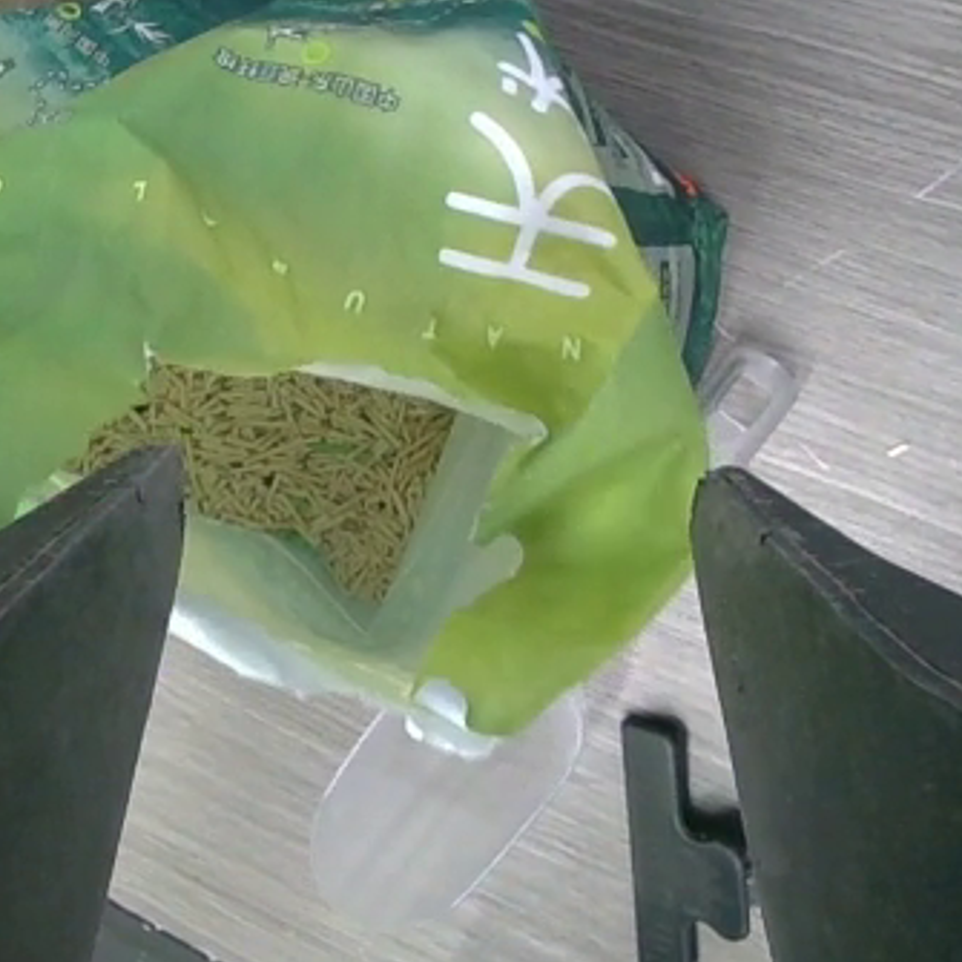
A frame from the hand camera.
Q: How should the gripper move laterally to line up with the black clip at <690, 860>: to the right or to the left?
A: right
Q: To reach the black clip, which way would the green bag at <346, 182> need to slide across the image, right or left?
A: right
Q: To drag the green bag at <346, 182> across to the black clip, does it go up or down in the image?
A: down
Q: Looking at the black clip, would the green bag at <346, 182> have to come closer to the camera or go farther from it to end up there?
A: farther
